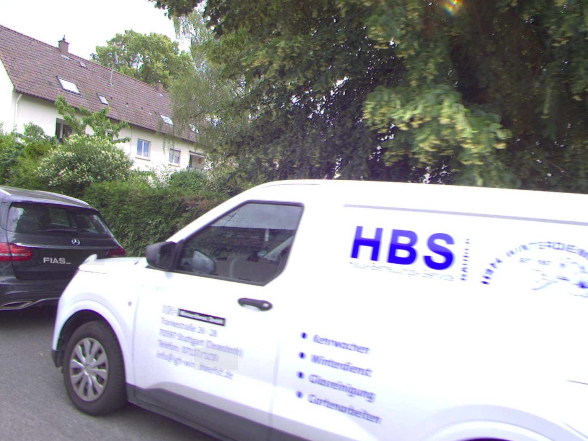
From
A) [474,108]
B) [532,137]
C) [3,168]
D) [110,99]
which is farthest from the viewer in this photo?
[110,99]

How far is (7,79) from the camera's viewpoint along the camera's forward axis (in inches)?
986

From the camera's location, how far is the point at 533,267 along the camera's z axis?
5.56ft

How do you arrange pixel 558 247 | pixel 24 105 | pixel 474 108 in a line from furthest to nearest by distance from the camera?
pixel 24 105 → pixel 474 108 → pixel 558 247

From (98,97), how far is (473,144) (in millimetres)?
32469

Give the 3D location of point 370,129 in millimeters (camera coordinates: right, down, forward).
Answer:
(788, -887, 4052)

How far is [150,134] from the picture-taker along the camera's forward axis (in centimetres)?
3283

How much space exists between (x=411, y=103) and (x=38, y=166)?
1170 cm

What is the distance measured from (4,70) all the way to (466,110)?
30.4m

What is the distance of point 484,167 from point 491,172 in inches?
3.4

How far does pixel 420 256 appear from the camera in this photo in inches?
76.0

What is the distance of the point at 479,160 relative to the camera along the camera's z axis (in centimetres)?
289

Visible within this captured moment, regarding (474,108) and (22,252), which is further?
(22,252)

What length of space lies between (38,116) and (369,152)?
27.8m

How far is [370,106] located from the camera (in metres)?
2.95

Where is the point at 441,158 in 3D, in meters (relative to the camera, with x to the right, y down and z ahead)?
(1.24, -0.50, 3.30)

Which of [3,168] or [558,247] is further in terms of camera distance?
[3,168]

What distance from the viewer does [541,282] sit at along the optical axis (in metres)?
1.65

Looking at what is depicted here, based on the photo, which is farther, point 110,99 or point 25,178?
point 110,99

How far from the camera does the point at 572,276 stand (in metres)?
1.62

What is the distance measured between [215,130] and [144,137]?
8.66 metres

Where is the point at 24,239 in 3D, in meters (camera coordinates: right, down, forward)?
(-2.71, 0.19, 4.24)

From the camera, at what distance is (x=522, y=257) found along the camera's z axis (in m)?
1.73
